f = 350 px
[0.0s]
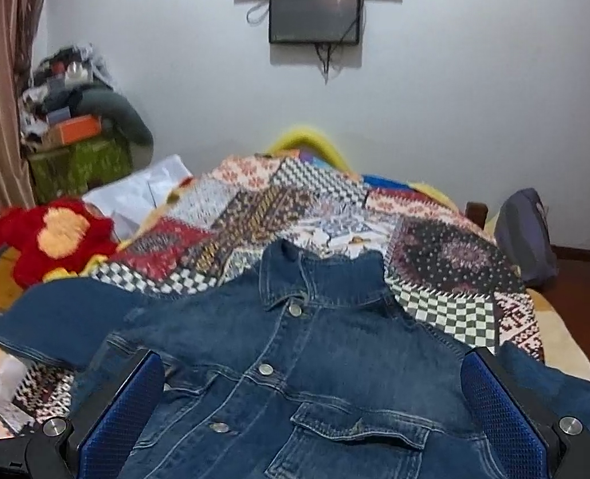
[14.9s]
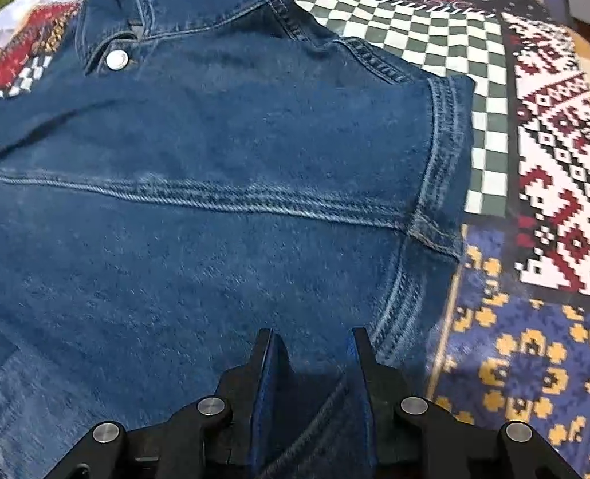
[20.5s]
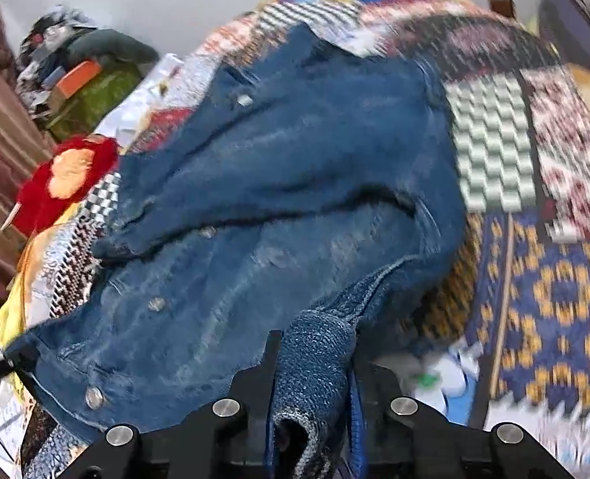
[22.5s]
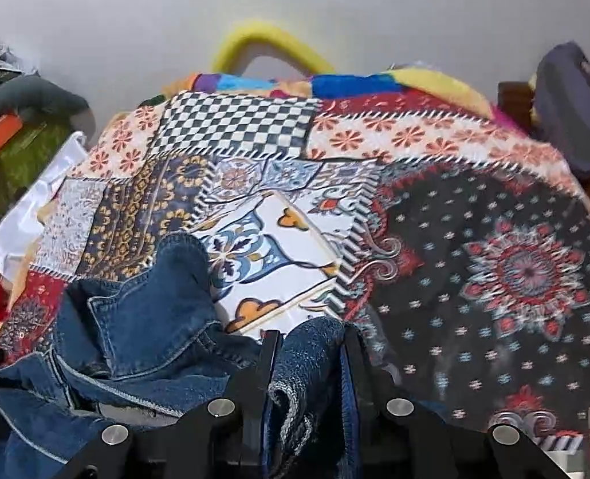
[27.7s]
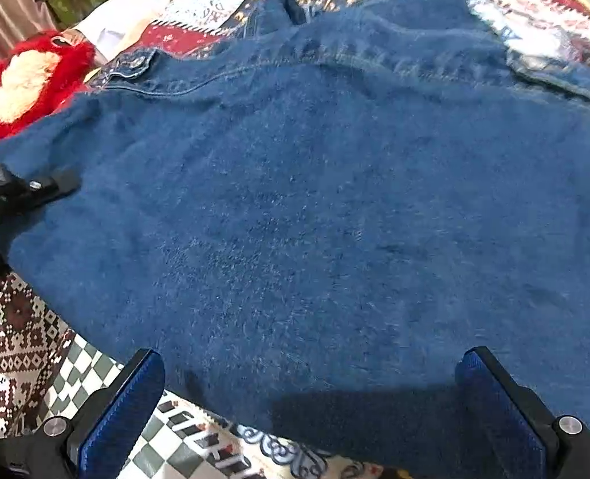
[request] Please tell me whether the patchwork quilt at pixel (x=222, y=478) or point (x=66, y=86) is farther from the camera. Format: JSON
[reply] {"result": "point (x=66, y=86)"}
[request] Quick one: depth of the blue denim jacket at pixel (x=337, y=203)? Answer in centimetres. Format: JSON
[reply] {"result_cm": 16.1}
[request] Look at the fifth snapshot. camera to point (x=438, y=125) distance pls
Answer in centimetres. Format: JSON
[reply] {"result_cm": 15.9}
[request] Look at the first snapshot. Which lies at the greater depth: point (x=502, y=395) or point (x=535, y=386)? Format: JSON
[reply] {"result": "point (x=535, y=386)"}
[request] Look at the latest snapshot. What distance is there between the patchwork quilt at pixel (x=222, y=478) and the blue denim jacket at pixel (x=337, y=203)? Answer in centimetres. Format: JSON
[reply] {"result_cm": 14.6}
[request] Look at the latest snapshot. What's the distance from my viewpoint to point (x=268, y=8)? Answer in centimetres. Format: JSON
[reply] {"result_cm": 24.1}
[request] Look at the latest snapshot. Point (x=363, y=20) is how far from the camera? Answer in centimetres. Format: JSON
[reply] {"result_cm": 18.6}
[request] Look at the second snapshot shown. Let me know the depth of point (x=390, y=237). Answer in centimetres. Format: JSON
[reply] {"result_cm": 13.3}
